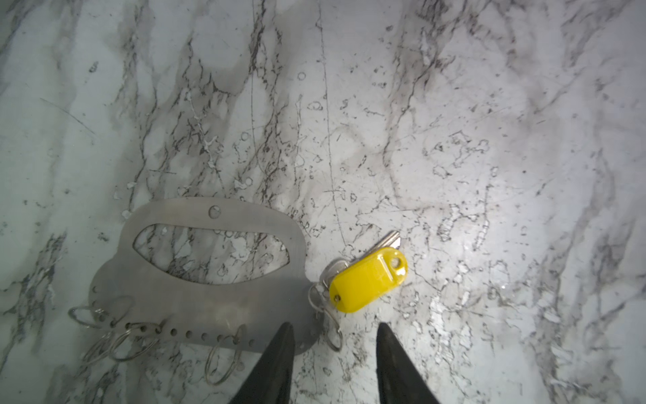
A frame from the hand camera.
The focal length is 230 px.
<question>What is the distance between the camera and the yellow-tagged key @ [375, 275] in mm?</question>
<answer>129mm</answer>
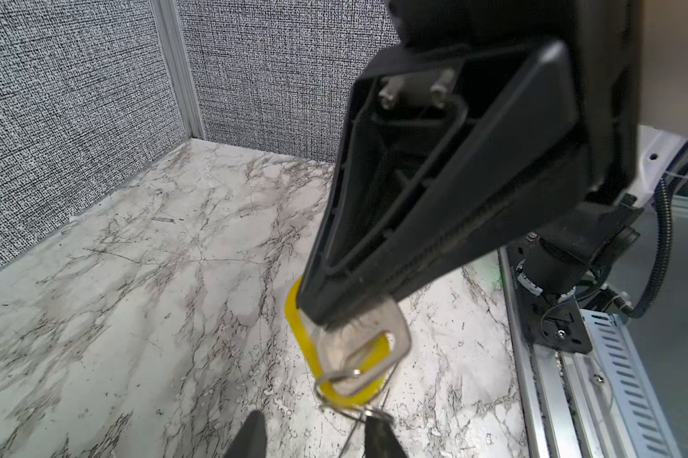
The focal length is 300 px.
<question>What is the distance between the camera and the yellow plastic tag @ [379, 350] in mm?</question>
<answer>77mm</answer>
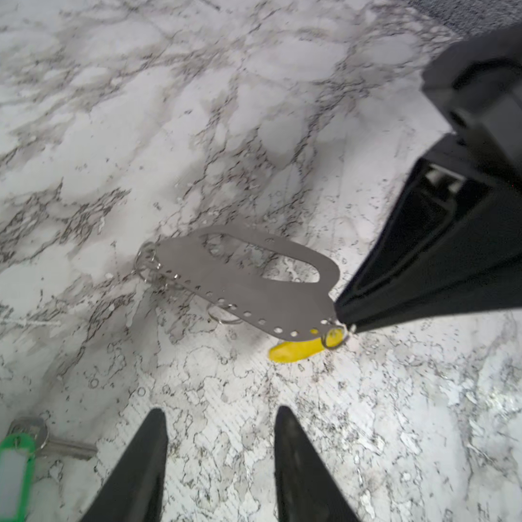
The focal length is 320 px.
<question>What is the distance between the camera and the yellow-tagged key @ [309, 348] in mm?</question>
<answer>177mm</answer>
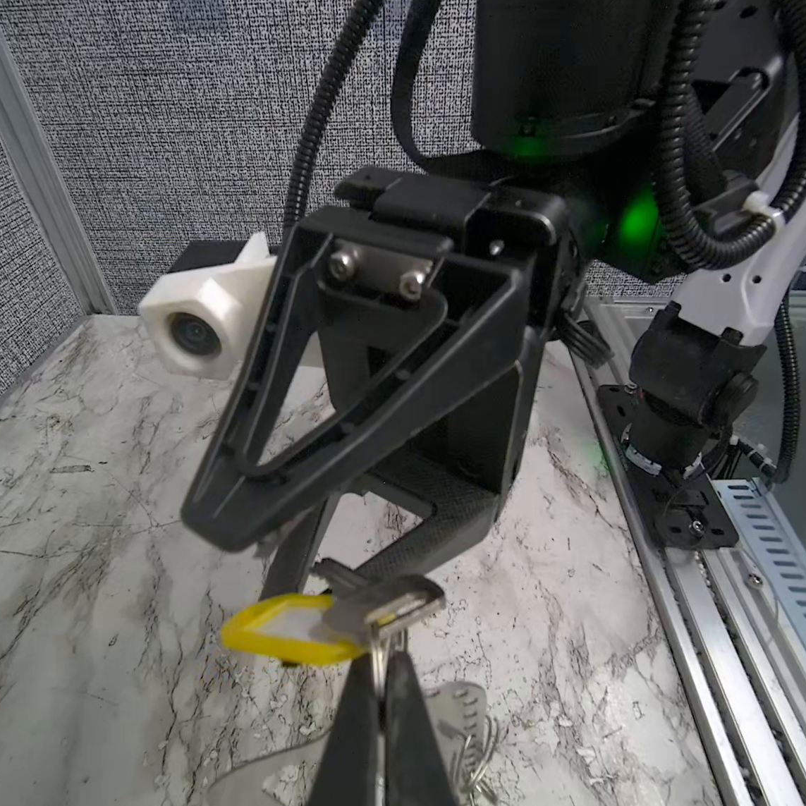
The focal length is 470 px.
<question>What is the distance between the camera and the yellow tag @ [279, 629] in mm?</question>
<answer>107mm</answer>
